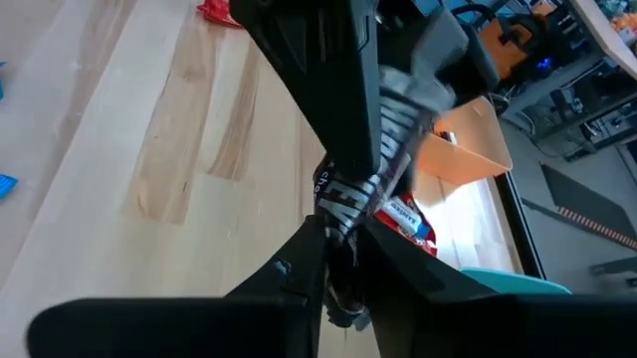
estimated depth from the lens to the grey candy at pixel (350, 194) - 3.9 inches
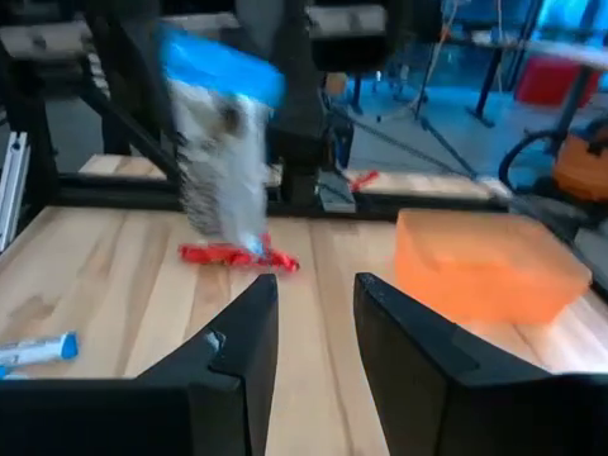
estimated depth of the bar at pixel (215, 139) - 4.8 inches
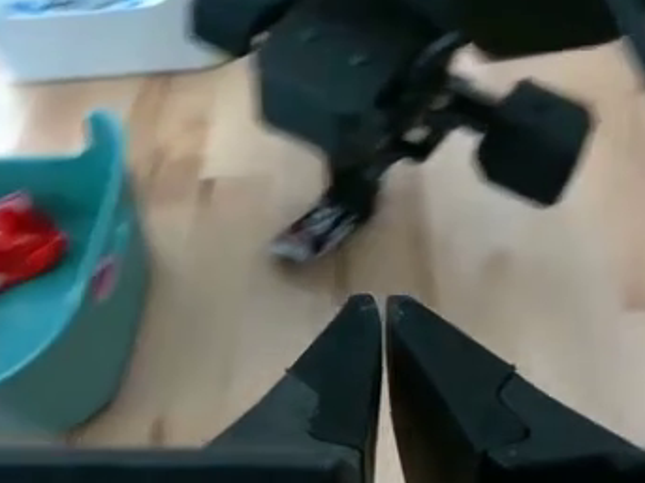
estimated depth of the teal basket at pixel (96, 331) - 9.8 inches
